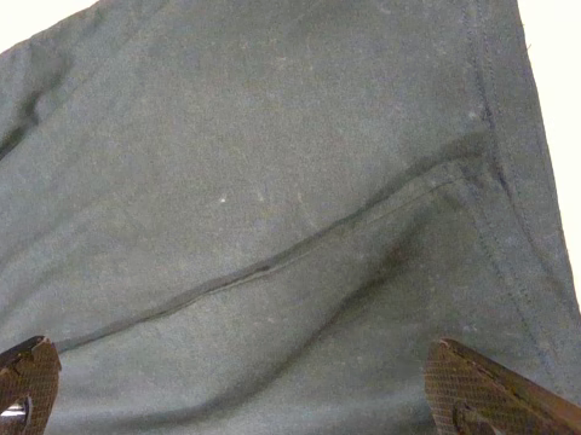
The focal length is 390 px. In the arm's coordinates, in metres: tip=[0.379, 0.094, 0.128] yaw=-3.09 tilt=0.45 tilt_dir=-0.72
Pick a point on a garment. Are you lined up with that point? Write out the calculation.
Garment: at (224, 192)
Going straight down, the gripper lands at: (321, 251)
Offset right in the picture ≈ -0.060 m
Offset up in the picture ≈ 0.032 m
Picture right, in the arm's axes = (cos(yaw), sin(yaw)) = (cos(-3.09), sin(-3.09)) = (-0.999, -0.052)
Picture up, in the arm's axes = (-sin(yaw), cos(yaw)) = (0.052, -0.999)
Move = offset right × picture right + offset up × picture up = -0.060 × (-0.999, -0.052) + 0.032 × (0.052, -0.999) = (0.062, -0.029) m
Goal = tip + move = (0.379, 0.094) + (0.062, -0.029) = (0.441, 0.065) m
Length of the move = √(0.062² + (-0.029)²) = 0.068 m
Lined up (within 0.02 m)? 0.068 ≥ 0.02, so no
